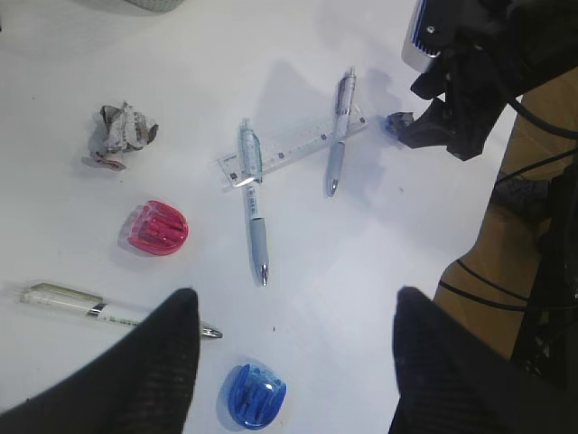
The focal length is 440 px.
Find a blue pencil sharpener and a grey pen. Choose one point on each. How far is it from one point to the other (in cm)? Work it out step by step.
Blue pencil sharpener: at (257, 392), depth ~ 32.1 cm
Grey pen: at (346, 89), depth ~ 44.5 cm
Gap in the image plane ~ 26.1 cm
Depth gap = 44.5 - 32.1 = 12.4 cm
Distance = sqrt(gap in the image plane**2 + depth gap**2) = sqrt(26.1**2 + 12.4**2) = 28.9 cm
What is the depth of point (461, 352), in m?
0.09
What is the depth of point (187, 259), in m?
0.35
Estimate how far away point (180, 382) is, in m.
0.10
